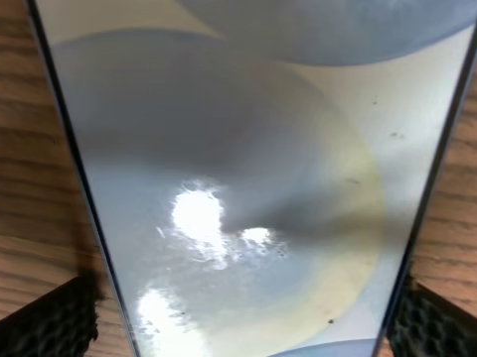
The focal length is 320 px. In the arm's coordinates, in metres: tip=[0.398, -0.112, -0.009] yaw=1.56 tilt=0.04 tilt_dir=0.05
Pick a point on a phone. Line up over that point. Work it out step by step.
Phone: pixel (258, 113)
Spot straight below the gripper: (226, 293)
Error right in the picture ≈ 0.006 m
Error up in the picture ≈ 0.054 m
Picture right, in the arm's axes = (cos(yaw), sin(yaw)) = (cos(1.56), sin(1.56)) = (0.011, 1.000)
Picture up, in the arm's axes = (-sin(yaw), cos(yaw)) = (-1.000, 0.011)
Move = error right * picture right + error up * picture up = 0.006 * (0.011, 1.000) + 0.054 * (-1.000, 0.011) = (-0.054, 0.007) m
New position = tip + move = (0.398, -0.112) + (-0.054, 0.007) = (0.344, -0.105) m
Length of the move = sqrt((-0.054)^2 + 0.007^2) = 0.054 m
Already lined up (within 0.02 m)? 0.054 >= 0.02, so no
